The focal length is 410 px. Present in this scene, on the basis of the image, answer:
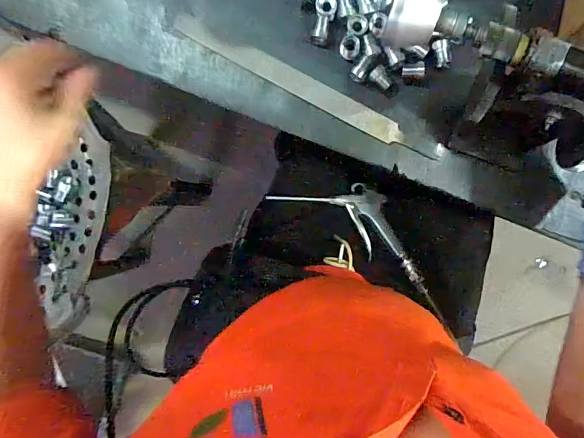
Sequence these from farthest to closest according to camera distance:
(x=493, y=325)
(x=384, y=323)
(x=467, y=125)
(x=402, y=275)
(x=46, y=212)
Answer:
(x=493, y=325)
(x=402, y=275)
(x=46, y=212)
(x=467, y=125)
(x=384, y=323)

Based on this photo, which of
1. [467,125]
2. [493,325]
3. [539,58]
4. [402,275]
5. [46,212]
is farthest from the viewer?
[493,325]

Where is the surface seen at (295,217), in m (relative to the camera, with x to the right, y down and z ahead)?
(0.008, -0.003, 0.558)

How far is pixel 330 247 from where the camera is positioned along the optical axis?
0.55 meters

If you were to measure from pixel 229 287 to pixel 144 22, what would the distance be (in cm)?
30.8

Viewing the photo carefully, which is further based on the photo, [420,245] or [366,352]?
[420,245]

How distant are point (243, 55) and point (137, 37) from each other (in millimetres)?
112

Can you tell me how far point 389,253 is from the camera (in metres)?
0.55

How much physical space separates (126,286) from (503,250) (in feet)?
3.59

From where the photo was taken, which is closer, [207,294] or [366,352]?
[366,352]

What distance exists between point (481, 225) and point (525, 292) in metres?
0.78

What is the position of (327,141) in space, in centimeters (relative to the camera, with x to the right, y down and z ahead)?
(4.1, -8.4, 44.3)

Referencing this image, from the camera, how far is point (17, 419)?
0.35 m

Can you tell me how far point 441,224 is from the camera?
54.7 cm

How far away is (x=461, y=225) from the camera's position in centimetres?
53.7

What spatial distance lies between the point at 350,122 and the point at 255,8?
0.15 m

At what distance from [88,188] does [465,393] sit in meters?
0.44

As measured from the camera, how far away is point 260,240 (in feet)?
1.80

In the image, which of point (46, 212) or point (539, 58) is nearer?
point (539, 58)

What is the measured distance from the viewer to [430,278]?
1.772 feet

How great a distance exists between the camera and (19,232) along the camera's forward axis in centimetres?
35.7

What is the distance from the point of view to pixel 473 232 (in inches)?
21.03

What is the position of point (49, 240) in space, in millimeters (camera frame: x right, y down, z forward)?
(-262, 24, 499)
